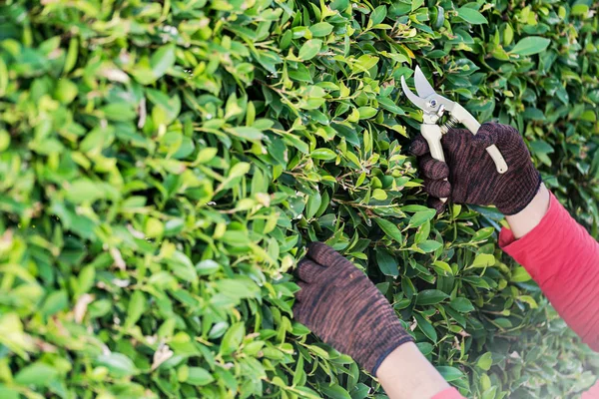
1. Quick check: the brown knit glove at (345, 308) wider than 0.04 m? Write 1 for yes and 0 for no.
1
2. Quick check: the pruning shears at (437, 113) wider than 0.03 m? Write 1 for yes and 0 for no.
1
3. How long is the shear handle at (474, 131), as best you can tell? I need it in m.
Approximately 0.12 m.
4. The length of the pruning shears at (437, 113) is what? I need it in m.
Approximately 0.20 m.
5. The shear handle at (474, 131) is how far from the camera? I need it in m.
Approximately 1.39 m.
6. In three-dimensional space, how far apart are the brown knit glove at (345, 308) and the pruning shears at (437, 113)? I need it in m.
Approximately 0.33 m.
